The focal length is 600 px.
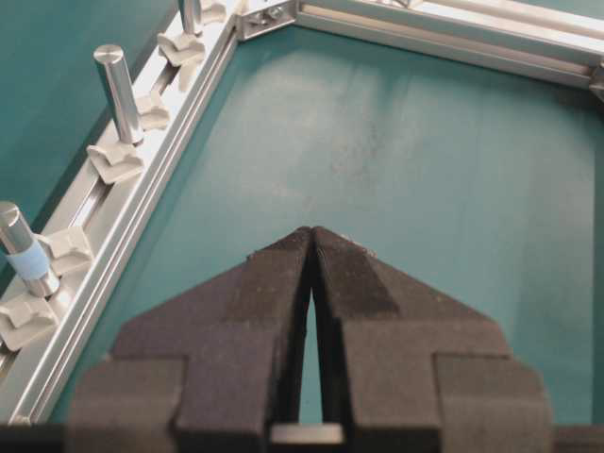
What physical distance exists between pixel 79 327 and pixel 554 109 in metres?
0.281

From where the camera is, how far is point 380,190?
0.308 m

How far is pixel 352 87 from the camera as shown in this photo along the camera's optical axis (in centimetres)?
34.7

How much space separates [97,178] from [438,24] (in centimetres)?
21.2

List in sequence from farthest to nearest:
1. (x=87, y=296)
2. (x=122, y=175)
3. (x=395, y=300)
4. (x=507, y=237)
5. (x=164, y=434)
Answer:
(x=507, y=237), (x=122, y=175), (x=87, y=296), (x=395, y=300), (x=164, y=434)

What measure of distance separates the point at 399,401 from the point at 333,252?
0.056 metres

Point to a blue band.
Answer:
(29, 261)

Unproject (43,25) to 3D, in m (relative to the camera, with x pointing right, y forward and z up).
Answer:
(-0.150, 0.362, 0.120)

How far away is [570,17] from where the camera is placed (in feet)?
1.143

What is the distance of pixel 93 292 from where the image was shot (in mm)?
257

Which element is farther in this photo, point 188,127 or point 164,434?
point 188,127

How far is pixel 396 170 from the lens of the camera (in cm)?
31.6

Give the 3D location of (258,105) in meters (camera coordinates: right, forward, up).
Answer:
(-0.019, 0.335, 0.066)

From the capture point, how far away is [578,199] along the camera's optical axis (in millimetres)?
312

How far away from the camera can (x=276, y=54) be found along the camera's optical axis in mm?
358

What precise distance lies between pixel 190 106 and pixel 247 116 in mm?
35

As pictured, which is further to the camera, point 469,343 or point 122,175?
point 122,175

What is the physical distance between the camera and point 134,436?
65 millimetres
